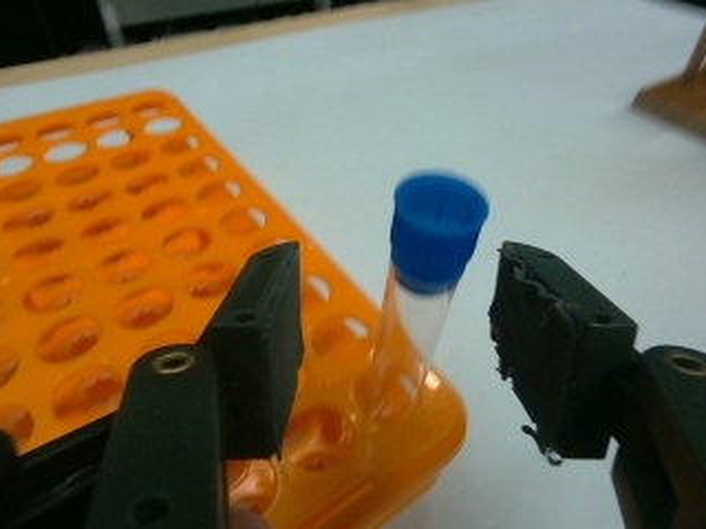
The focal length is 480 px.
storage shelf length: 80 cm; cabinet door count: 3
Query: closest to cam between the point at <583, 382> and the point at <437, 382>? Answer in a sentence.
Result: The nearer to the camera, of the point at <583, 382> and the point at <437, 382>, is the point at <583, 382>.
Query: The orange rack at <54, 254> and the blue cap at <429, 274>: distance? In cm, please. Answer in a sentence.
Result: The blue cap at <429, 274> lies at a distance from the orange rack at <54, 254> of about 14.8 cm.
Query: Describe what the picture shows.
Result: A black two-jawed gripper is positioned around a clear tube with a blue cap standing in an orange rack on a white surface.
Query: Who's farther from the camera here, the orange rack at <54, 254> or the blue cap at <429, 274>? Answer in a sentence.
Result: Out of the orange rack at <54, 254> and the blue cap at <429, 274>, the one further from the camera is the orange rack.
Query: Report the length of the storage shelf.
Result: 80 cm
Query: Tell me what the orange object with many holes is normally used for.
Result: holding test tubes
Query: From the point at <387, 51>, how far is the point at <568, 391>? In cm, please. Answer in a sentence.
Result: The segment joining the point at <387, 51> and the point at <568, 391> has a length of 42.2 cm.
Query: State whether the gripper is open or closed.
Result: The gripper is open.
